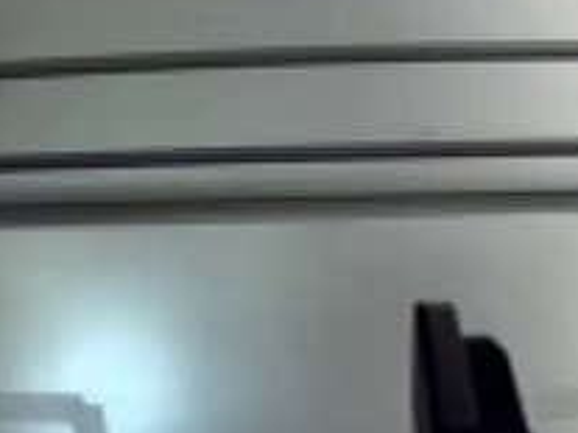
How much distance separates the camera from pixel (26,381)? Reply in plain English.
Maybe 58.7 centimetres.
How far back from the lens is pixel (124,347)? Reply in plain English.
57.3 centimetres from the camera.
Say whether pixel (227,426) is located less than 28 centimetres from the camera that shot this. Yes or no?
no
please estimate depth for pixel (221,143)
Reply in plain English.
Close to 53.1 centimetres.
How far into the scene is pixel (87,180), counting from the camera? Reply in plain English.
It's about 54.5 centimetres away.
